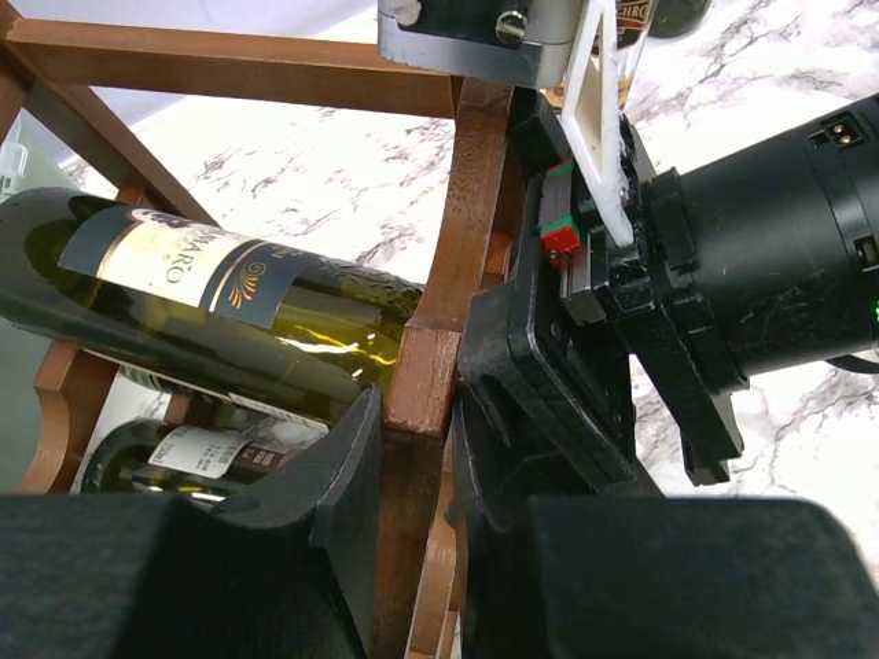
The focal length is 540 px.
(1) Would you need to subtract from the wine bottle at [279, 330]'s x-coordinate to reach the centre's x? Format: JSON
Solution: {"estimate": "no"}
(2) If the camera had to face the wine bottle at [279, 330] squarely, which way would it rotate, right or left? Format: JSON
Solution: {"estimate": "left"}
